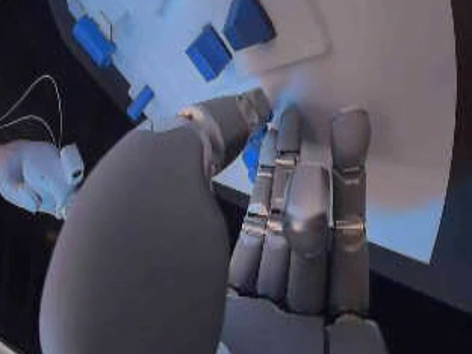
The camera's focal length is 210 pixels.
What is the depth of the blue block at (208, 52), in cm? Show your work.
Actual span ≈ 2.0 cm
Endpoints: (197, 37), (221, 70)
Span in pixels = √((221 − 197)² + (70 − 37)²) = 41 px
Depth = focal length × actual span ÷ span in pixels = 210 × 2.0 ÷ 41 = 10.2 cm
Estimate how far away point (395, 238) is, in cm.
13.0
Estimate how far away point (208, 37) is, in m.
0.11
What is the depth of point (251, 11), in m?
0.08
